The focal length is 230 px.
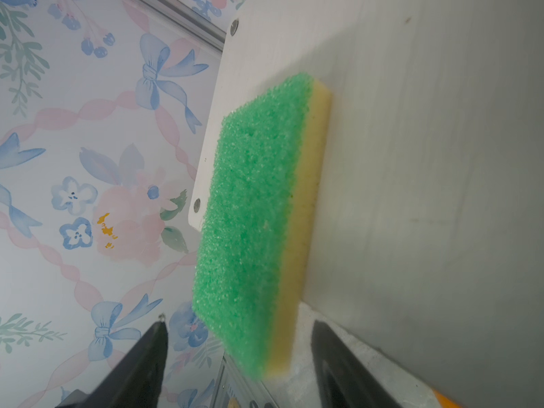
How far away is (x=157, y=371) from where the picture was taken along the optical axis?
0.227 ft

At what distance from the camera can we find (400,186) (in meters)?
0.081

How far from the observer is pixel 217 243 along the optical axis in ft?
0.413

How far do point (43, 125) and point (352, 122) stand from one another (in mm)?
530

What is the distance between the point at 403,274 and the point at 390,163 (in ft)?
0.112

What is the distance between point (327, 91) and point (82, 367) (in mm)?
705

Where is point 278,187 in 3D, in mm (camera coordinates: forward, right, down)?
(99, 2, -6)

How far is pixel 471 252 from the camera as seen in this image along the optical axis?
0.066 metres

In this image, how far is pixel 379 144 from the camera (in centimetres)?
8.9

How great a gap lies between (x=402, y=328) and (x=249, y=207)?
0.070 m

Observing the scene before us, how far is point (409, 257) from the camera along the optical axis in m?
0.075

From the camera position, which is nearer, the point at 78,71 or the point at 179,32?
the point at 78,71

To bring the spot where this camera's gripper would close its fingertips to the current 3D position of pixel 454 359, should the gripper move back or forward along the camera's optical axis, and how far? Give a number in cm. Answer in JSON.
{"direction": "back", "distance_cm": 2.9}

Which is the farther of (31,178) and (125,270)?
(125,270)

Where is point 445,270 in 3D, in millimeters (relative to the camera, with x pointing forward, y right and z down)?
(68, 45, 16)

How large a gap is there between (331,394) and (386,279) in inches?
1.70

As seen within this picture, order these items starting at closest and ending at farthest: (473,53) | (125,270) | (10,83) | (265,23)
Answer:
1. (473,53)
2. (265,23)
3. (10,83)
4. (125,270)

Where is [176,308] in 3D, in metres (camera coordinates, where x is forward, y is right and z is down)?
(0.583, -0.257, 0.264)

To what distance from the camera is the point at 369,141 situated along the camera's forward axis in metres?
0.092

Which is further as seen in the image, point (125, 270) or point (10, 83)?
point (125, 270)

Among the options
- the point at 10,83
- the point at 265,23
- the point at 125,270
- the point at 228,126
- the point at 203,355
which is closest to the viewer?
the point at 228,126

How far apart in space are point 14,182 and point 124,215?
18.9 centimetres

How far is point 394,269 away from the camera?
0.077 metres

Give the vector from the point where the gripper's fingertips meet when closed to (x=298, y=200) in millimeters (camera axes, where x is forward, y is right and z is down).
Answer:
(6, 25, -52)

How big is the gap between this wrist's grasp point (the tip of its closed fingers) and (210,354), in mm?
729

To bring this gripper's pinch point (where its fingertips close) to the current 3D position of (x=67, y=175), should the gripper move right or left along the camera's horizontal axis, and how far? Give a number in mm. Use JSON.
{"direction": "left", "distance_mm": 383}

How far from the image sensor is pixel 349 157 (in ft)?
0.316
